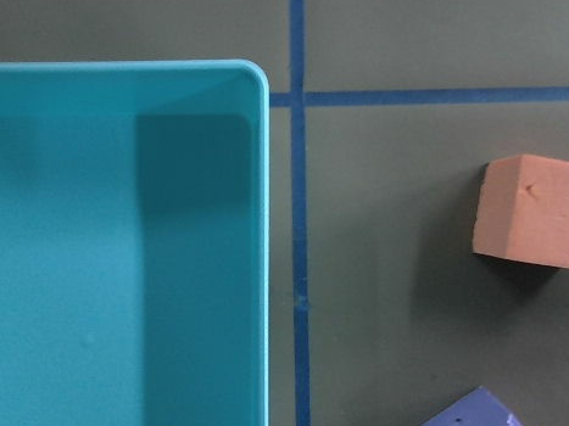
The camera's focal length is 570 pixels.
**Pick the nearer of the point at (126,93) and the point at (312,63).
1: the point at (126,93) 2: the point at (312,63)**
1

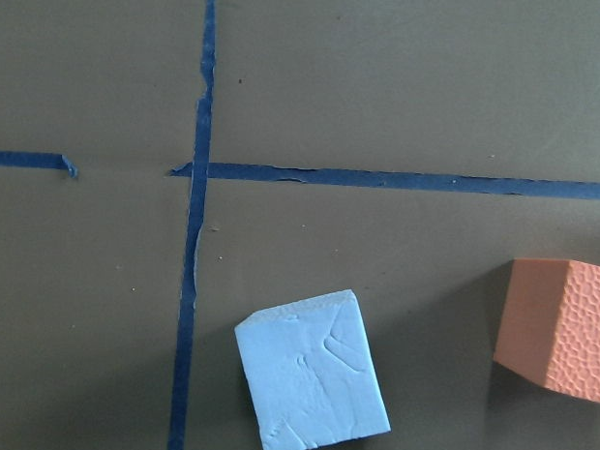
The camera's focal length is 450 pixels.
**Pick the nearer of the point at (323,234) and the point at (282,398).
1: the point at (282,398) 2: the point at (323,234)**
1

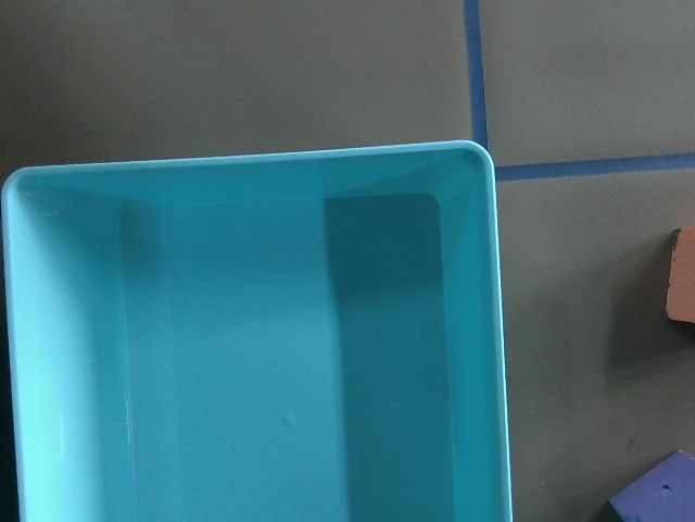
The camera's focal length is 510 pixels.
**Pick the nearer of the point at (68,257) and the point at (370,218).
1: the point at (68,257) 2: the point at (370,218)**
1

